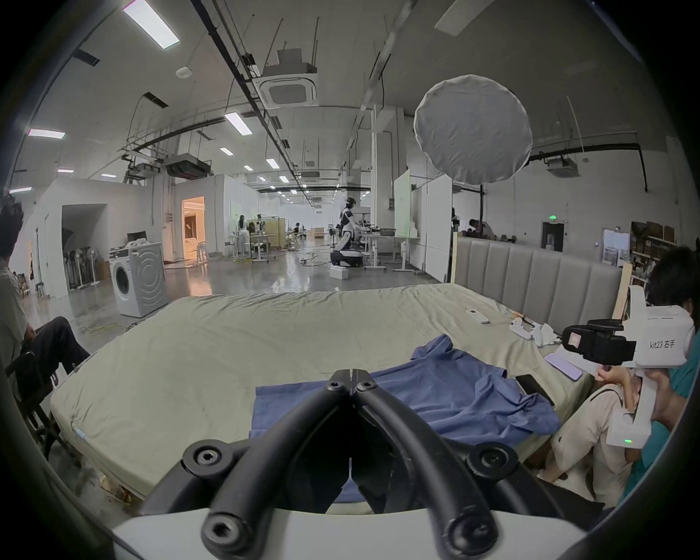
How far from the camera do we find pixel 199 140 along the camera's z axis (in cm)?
467.8

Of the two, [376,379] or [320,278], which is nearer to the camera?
[376,379]

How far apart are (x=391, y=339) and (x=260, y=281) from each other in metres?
3.270

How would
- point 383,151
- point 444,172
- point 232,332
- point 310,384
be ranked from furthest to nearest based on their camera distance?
point 383,151 > point 444,172 > point 232,332 > point 310,384

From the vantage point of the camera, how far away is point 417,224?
13.478 ft

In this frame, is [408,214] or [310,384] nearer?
[310,384]

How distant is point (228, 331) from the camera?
0.725 metres

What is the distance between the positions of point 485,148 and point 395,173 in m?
5.233

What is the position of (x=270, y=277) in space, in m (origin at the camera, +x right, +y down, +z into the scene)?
(-1.491, -0.062, 3.700)

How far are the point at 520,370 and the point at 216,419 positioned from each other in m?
0.828

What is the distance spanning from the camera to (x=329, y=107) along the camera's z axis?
198.49 inches

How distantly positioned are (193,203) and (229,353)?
25.255 feet

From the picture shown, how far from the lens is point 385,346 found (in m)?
0.675

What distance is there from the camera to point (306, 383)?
0.476m

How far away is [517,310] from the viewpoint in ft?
2.803

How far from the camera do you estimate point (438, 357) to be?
56.9cm

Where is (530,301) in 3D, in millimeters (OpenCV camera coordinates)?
(894, 103, 776)

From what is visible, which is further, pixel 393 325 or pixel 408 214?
pixel 408 214

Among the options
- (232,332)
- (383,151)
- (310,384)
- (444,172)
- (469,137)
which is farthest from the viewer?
(383,151)

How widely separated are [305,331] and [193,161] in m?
7.367

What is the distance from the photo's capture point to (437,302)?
1069mm

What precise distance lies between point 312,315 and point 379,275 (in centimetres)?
305.4

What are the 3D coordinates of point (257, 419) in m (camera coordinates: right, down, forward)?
(-0.197, 0.294, 0.348)
